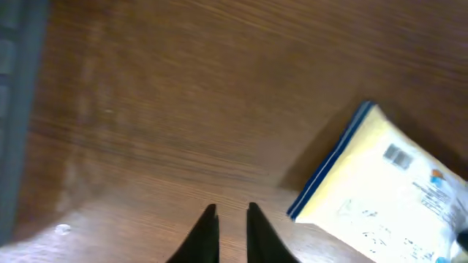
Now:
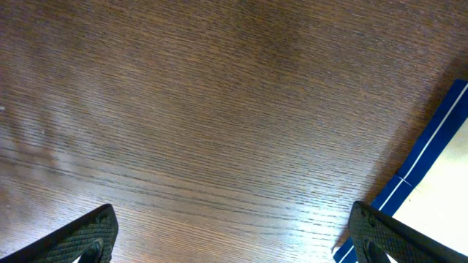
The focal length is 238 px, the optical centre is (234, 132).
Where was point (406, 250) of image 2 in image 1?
on the gripper
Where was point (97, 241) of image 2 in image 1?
on the gripper
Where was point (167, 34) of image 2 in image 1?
[219, 71]
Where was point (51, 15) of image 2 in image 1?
[156, 60]
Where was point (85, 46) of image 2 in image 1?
[172, 76]
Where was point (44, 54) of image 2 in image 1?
[146, 80]
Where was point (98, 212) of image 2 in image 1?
on the gripper
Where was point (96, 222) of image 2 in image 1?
on the gripper
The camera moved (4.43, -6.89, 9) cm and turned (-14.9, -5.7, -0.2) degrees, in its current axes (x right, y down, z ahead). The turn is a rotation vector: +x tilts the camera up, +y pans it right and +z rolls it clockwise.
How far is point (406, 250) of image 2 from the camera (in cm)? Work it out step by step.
In image 1: it moves with the camera, so can't triangulate
Depth by eye ~ 6.4 cm
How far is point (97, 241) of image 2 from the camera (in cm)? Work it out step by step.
In image 1: it moves with the camera, so can't triangulate
Depth by eye ~ 8.2 cm
